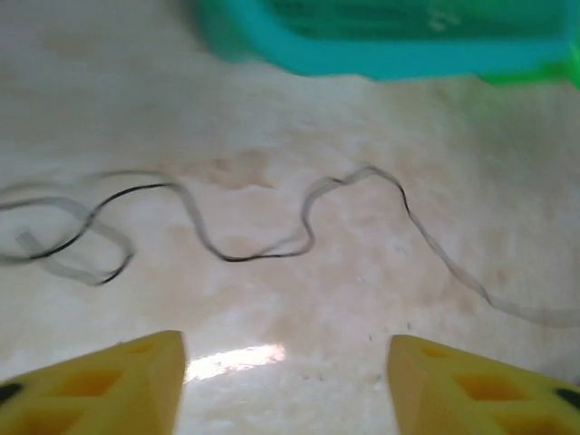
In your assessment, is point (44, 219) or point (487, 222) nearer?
point (44, 219)

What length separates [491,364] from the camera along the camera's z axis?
0.241 ft

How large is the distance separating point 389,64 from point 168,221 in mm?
143

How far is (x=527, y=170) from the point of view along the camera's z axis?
0.417 meters

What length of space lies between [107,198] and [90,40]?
0.083 m

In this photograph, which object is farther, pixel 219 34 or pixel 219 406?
pixel 219 406

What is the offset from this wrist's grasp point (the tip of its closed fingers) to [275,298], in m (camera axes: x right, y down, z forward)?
(-0.006, 0.020, 0.154)

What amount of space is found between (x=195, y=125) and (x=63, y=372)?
0.554 feet

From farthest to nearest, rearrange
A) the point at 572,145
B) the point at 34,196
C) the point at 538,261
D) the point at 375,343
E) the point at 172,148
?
the point at 572,145 → the point at 538,261 → the point at 375,343 → the point at 172,148 → the point at 34,196

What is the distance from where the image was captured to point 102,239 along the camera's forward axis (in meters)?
0.191

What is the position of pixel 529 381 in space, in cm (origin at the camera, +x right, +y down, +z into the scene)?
(4.7, 3.1, 6.7)

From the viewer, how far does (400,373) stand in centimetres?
8.6

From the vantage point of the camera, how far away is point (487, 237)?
1.242 feet

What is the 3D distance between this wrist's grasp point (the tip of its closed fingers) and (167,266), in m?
0.135

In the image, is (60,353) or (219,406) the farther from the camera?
(219,406)

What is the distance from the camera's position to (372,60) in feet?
0.476

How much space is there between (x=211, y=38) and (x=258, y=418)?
0.807 feet

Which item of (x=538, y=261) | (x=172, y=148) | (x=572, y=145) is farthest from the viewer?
(x=572, y=145)

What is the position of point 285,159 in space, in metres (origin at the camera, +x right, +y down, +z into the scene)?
(0.001, -0.042, 0.247)

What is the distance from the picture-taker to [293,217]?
25.2 centimetres

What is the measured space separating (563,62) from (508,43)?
0.376 ft

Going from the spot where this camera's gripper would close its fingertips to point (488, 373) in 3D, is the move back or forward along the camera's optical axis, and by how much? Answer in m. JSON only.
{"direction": "back", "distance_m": 0.022}

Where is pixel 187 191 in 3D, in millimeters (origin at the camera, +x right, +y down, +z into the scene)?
(-58, -17, 213)

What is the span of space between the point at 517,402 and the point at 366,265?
0.759 ft

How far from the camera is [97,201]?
189 millimetres

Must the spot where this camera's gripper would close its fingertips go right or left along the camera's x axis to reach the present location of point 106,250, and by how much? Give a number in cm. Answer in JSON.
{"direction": "left", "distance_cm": 9.7}

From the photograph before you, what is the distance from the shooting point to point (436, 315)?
0.340 m
